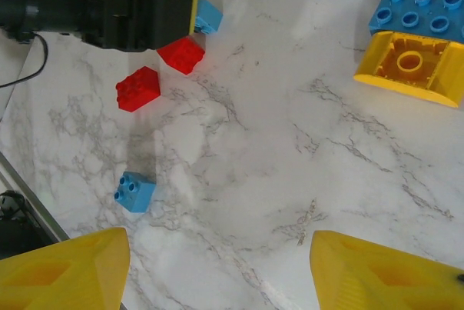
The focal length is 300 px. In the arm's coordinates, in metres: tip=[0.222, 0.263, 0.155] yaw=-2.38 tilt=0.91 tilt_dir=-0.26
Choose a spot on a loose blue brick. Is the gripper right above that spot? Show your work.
Loose blue brick: at (134, 191)
Spot straight below the gripper: (336, 233)
Gap right in the image ≈ -0.180 m
Gap up in the image ≈ 0.035 m
Image right, in the arm's axes = (cos(yaw), sin(yaw)) = (cos(-2.38), sin(-2.38)) = (-0.724, -0.690)
Image up, in the arm's axes = (-sin(yaw), cos(yaw)) = (0.690, -0.724)
Move = gap right · image right + gap up · image up = -0.180 · (-0.724, -0.690) + 0.035 · (0.690, -0.724) = (0.154, 0.099) m
New position = tip + move = (0.222, 0.263) + (0.154, 0.099) = (0.376, 0.362) m
Length of the move = √(0.154² + 0.099²) = 0.183 m
Lined up (within 0.02 m)? 0.183 ≥ 0.02, so no
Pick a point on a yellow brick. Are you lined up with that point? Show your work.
Yellow brick: at (410, 68)
Spot straight below the gripper: (336, 233)
Gap right in the image ≈ 0.061 m
Gap up in the image ≈ 0.097 m
Image right, in the arm's axes = (cos(yaw), sin(yaw)) = (cos(-2.38), sin(-2.38)) = (-0.724, -0.690)
Image up, in the arm's axes = (-sin(yaw), cos(yaw)) = (0.690, -0.724)
Move = gap right · image right + gap up · image up = 0.061 · (-0.724, -0.690) + 0.097 · (0.690, -0.724) = (0.023, -0.112) m
New position = tip + move = (0.222, 0.263) + (0.023, -0.112) = (0.245, 0.151) m
Length of the move = √(0.023² + (-0.112)²) = 0.114 m
Lined up (within 0.02 m)? 0.114 ≥ 0.02, so no
